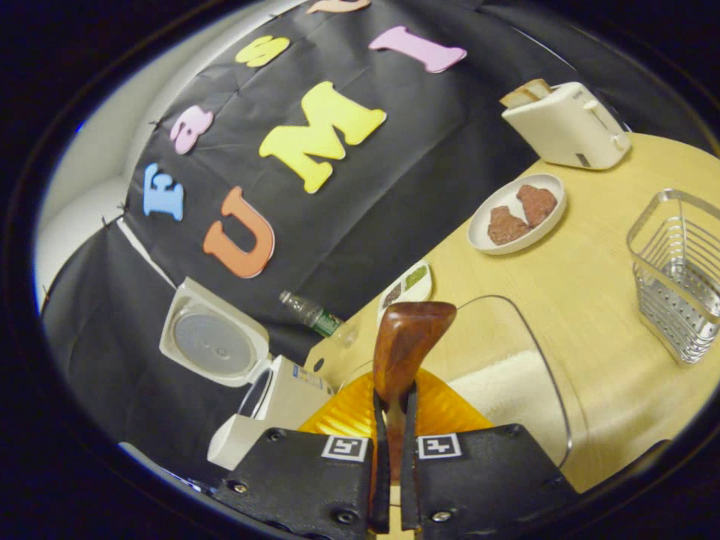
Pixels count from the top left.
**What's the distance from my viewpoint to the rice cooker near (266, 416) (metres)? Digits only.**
0.240

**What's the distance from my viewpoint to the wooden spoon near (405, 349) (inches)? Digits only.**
3.5

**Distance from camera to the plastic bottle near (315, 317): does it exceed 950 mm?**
nope

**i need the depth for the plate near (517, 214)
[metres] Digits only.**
0.369

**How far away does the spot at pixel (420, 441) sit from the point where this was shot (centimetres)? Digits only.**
6.0

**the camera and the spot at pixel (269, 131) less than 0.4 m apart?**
nope

